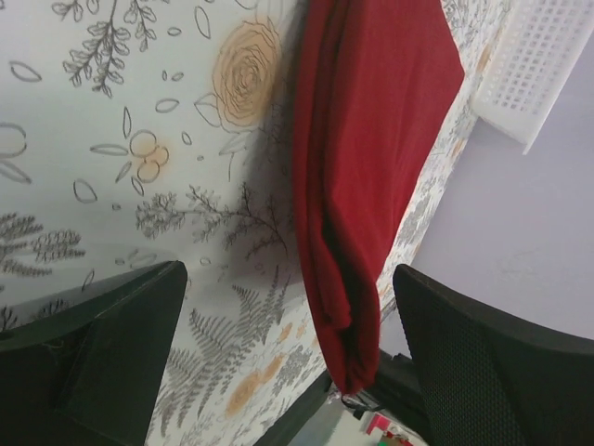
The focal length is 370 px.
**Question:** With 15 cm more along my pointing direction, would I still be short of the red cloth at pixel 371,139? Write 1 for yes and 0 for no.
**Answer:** 0

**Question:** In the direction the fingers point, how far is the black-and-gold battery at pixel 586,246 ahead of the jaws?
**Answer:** not in view

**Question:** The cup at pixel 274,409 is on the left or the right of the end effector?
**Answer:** not found

